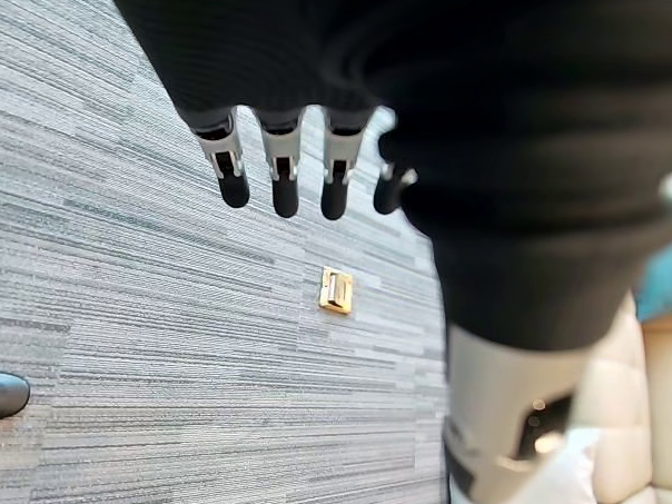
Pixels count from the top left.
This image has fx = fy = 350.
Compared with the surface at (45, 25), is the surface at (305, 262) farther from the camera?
yes
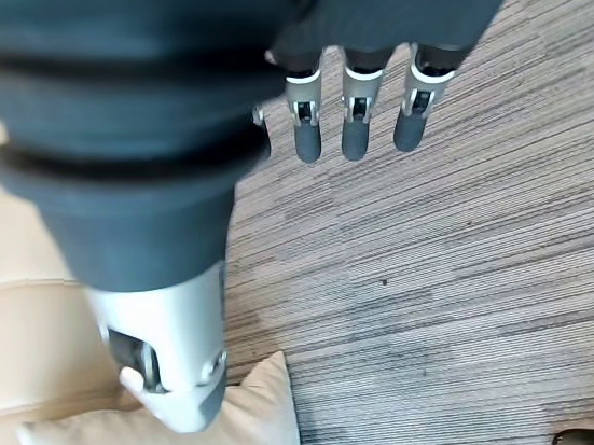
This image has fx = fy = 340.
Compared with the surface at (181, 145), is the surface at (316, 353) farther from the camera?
yes
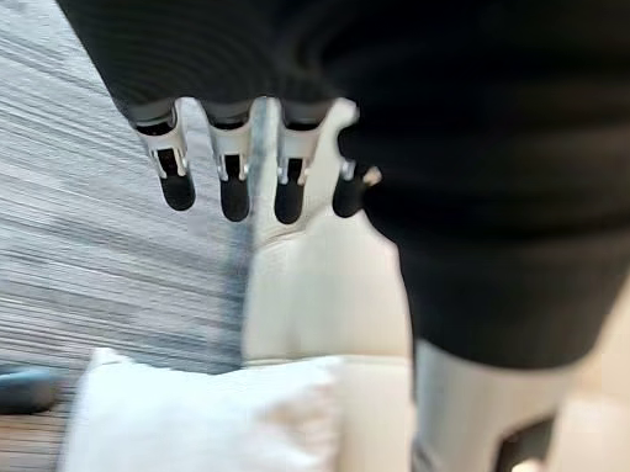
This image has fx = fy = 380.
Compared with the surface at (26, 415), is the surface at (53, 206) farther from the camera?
yes
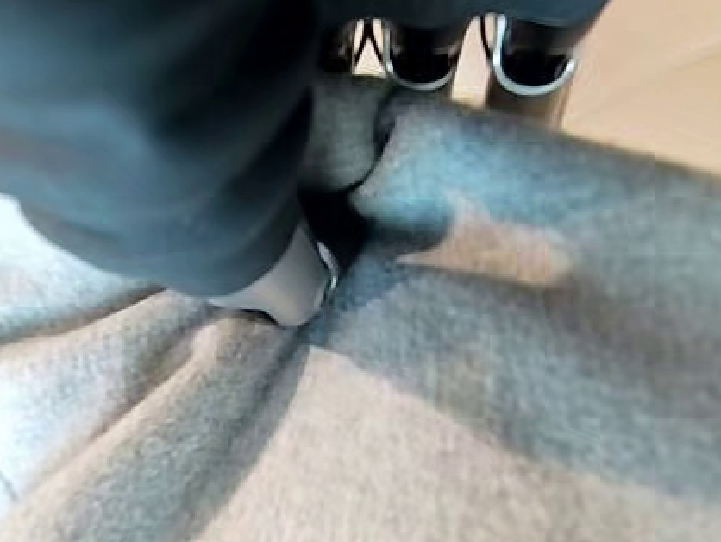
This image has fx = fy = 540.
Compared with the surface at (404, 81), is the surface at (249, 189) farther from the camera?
no
